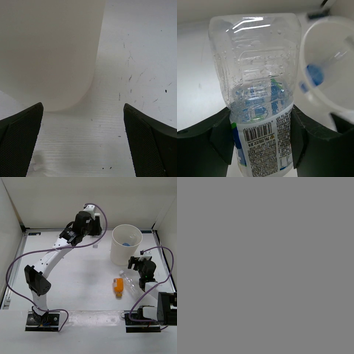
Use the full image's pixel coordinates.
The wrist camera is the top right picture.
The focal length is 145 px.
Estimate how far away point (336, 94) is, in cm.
38.5
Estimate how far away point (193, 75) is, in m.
0.437
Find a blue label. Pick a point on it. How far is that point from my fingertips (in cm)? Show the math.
Where the fingertips would meet: at (263, 106), depth ≈ 14.9 cm
Blue label: at (314, 73), depth ≈ 40.6 cm
Forward = object depth − fingertip depth = 40.6 − 14.9 = 25.7 cm
Right of the fingertips ≈ 13.5 cm
Down from the fingertips ≈ -6.2 cm
Distance = √(forward² + right² + down²) = √(25.7² + 13.5² + (-6.2)²) = 29.7 cm
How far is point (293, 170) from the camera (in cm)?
44.2
